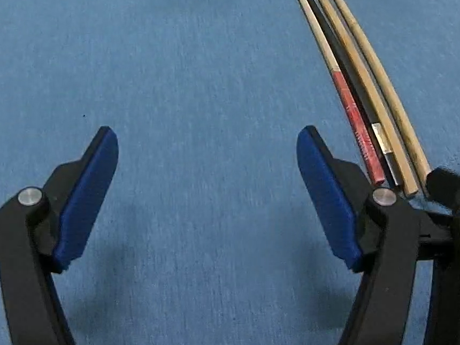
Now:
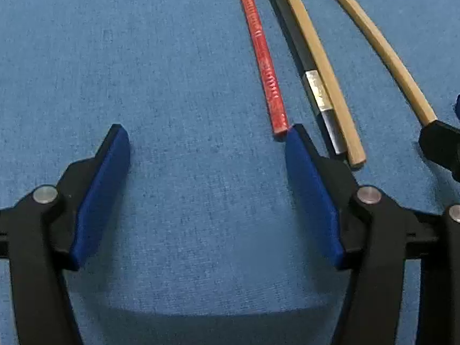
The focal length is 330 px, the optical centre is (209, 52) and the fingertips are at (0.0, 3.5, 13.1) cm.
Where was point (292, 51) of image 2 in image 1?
[361, 109]
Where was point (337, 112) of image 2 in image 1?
[395, 154]
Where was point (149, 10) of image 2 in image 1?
[244, 71]
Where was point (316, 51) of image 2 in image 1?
[379, 109]
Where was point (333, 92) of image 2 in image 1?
[392, 139]
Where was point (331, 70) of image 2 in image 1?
[390, 122]
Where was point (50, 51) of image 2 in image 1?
[159, 100]
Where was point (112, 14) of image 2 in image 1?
[212, 74]
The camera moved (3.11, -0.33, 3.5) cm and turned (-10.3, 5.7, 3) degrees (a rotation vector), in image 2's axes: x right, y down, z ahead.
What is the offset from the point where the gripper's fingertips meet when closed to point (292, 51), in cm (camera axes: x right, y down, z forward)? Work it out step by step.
In image 1: (361, 109)
Lens distortion: too large to triangulate
Depth ~ 14.4 cm
Right of the camera = (x - centre x) * depth / focal length = (292 - 209) * 14.4 / 330 = 3.6 cm
Down from the camera = (y - centre y) * depth / focal length = (51 - 52) * 14.4 / 330 = 0.0 cm
Offset = (right, down, depth) - fingertips = (3.6, 0.0, 14.4) - (0.0, 3.5, 13.1) = (3.6, -3.5, 1.3) cm
Between the fingers? no
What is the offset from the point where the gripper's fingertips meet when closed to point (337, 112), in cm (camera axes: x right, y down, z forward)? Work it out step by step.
In image 1: (395, 154)
Lens distortion: too large to triangulate
Depth ~ 12.0 cm
Right of the camera ~ 5.0 cm
Down from the camera ~ 2.3 cm
Offset = (right, down, depth) - fingertips = (5.0, 2.3, 12.0) - (0.0, 3.5, 13.1) = (5.0, -1.2, -1.1) cm
Between the fingers? maybe
